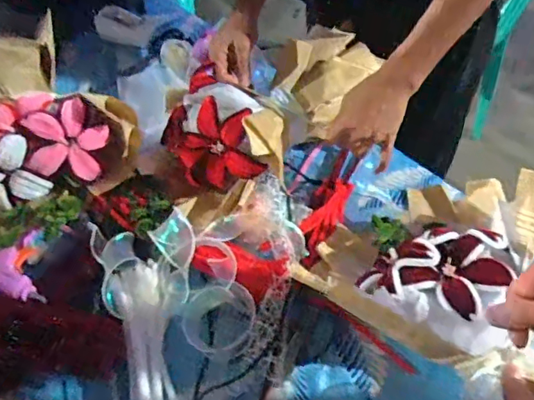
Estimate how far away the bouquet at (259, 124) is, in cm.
73.1
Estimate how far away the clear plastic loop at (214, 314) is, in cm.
60.9
